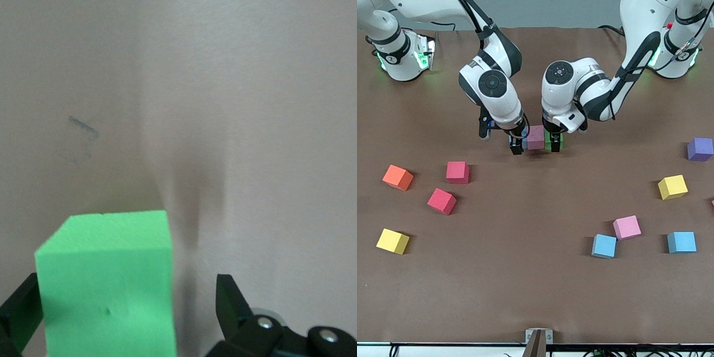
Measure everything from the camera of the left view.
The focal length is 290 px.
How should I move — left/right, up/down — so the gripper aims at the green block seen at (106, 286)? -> 0.8 centimetres to the left / 2.1 centimetres up
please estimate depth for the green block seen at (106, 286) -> 12.4 centimetres
